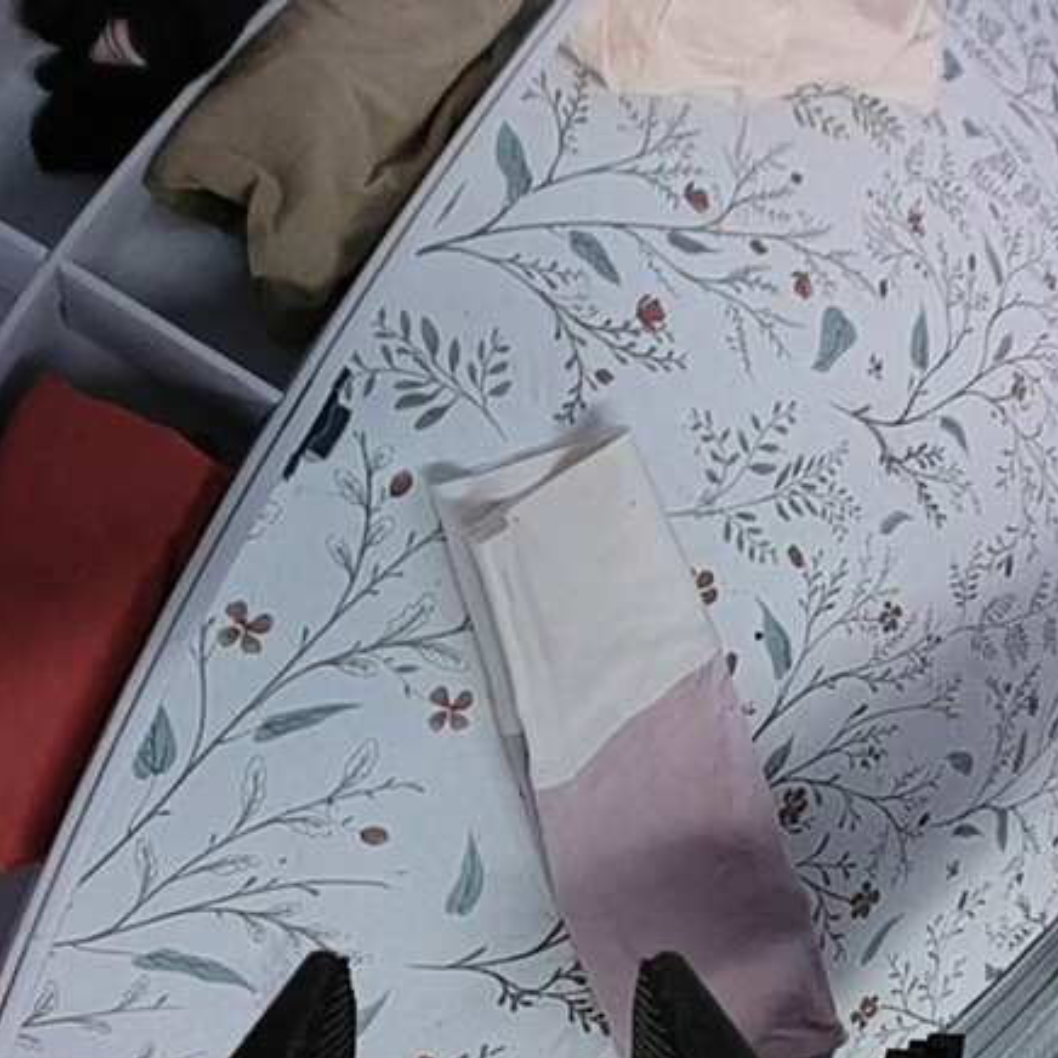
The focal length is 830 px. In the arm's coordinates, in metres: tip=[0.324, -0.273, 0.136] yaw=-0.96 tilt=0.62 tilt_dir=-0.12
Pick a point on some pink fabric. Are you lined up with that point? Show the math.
Pink fabric: pixel (663, 843)
Going straight down, the gripper lands at: (282, 765)
Offset right in the image ~ 0.125 m
Offset up in the image ~ -0.038 m
Image right, in the arm's axes = (cos(yaw), sin(yaw)) = (cos(-0.96), sin(-0.96)) = (0.574, -0.819)
Image up, in the arm's axes = (-sin(yaw), cos(yaw)) = (0.819, 0.574)
Move = offset right * image right + offset up * image up = 0.125 * (0.574, -0.819) + (-0.038) * (0.819, 0.574) = (0.041, -0.124) m
Target = tip + move = (0.324, -0.273) + (0.041, -0.124) = (0.365, -0.397) m
Length of the move = sqrt(0.041**2 + (-0.124)**2) = 0.131 m
Lined up (within 0.02 m)? 0.131 >= 0.02, so no
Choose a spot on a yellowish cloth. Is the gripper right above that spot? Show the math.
Yellowish cloth: pixel (724, 49)
Going straight down, the gripper lands at: (282, 765)
Offset right in the image ~ 0.133 m
Offset up in the image ~ 0.230 m
Image right, in the arm's axes = (cos(yaw), sin(yaw)) = (cos(-0.96), sin(-0.96)) = (0.574, -0.819)
Image up, in the arm's axes = (-sin(yaw), cos(yaw)) = (0.819, 0.574)
Move = offset right * image right + offset up * image up = 0.133 * (0.574, -0.819) + 0.230 * (0.819, 0.574) = (0.265, 0.023) m
Target = tip + move = (0.324, -0.273) + (0.265, 0.023) = (0.589, -0.250) m
Length of the move = sqrt(0.265**2 + 0.023**2) = 0.266 m
Lined up (within 0.02 m)? 0.266 >= 0.02, so no
